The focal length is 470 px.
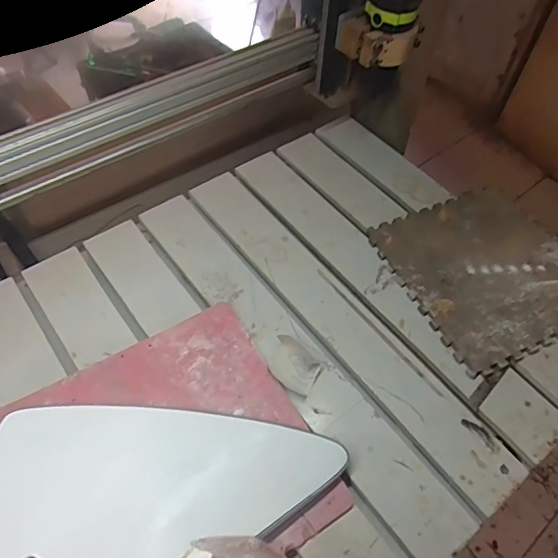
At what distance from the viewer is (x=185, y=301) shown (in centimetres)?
73.2

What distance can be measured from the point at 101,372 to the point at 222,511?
253 mm

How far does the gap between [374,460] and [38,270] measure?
0.58 meters

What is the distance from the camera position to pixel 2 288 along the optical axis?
0.73m

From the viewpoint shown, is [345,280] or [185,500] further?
[345,280]

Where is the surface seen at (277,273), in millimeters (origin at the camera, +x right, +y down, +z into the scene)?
(-2, -9, 765)

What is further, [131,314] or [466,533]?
[131,314]

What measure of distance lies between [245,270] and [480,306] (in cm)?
37.8

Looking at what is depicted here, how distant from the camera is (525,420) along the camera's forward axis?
64.5cm

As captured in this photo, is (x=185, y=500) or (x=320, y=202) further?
(x=320, y=202)

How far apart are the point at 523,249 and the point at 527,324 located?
0.16 m

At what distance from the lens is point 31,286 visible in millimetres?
740

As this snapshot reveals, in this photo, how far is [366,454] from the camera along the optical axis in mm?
607

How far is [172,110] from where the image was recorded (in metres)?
0.75

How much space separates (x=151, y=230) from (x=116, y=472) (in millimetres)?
416

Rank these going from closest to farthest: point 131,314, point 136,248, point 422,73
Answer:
point 131,314 → point 136,248 → point 422,73

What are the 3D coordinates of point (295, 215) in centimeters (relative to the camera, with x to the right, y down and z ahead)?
(2.9, -11.1, 83.0)

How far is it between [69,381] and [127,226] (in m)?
0.29

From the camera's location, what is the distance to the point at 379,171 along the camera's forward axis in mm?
915

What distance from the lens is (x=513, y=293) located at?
0.76 meters

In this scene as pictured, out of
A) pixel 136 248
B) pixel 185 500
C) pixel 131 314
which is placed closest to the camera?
pixel 185 500

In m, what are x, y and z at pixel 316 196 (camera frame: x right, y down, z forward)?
(0.068, -0.150, 0.852)

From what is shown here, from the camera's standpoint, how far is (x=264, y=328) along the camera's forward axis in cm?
71.3
